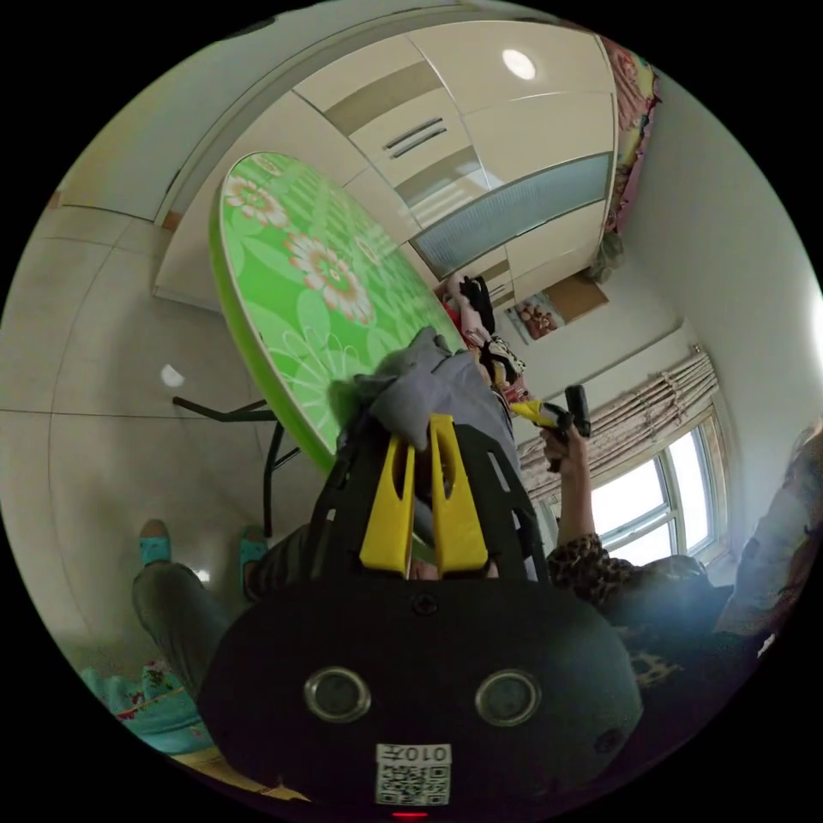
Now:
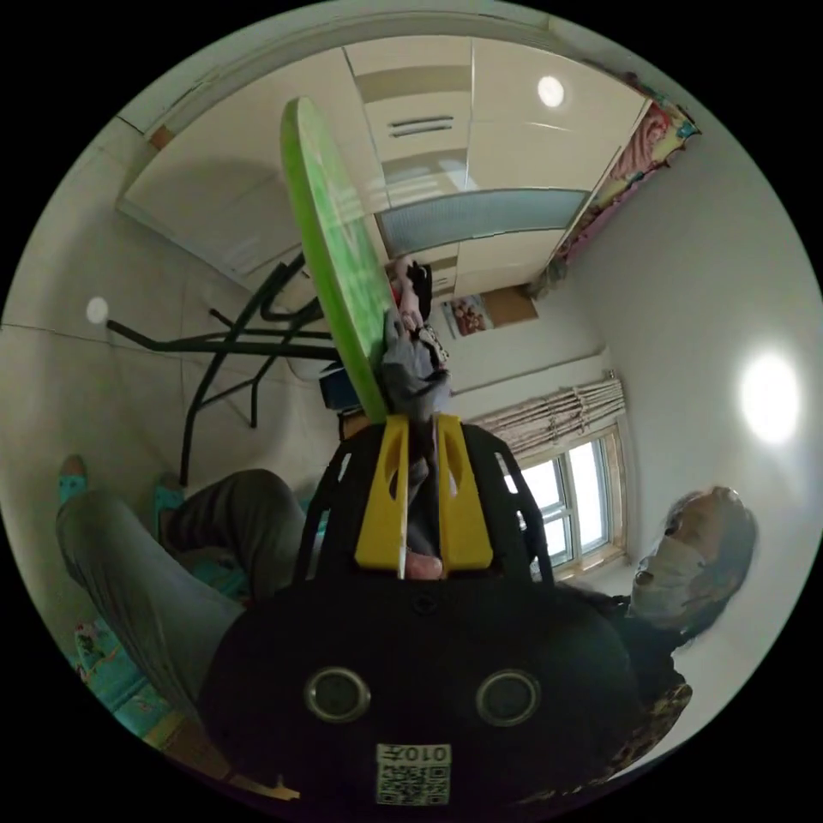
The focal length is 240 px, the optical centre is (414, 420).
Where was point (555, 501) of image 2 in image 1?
[660, 503]
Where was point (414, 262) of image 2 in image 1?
[465, 277]
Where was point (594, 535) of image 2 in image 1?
[700, 535]
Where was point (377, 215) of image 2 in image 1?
[412, 241]
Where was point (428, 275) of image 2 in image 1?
[482, 287]
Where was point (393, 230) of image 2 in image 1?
[432, 251]
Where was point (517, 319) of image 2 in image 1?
[587, 309]
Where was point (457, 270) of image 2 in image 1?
[511, 273]
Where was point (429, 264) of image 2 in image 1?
[481, 275]
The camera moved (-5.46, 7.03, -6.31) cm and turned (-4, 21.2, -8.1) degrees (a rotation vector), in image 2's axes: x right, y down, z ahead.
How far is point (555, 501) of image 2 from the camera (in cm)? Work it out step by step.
Match in image 1: (660, 503)
Lens distortion: too large to triangulate
Estimated depth: about 306.6 cm
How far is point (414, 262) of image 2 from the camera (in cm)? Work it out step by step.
Match in image 1: (465, 277)
Lens distortion: too large to triangulate
Estimated depth: about 162.7 cm
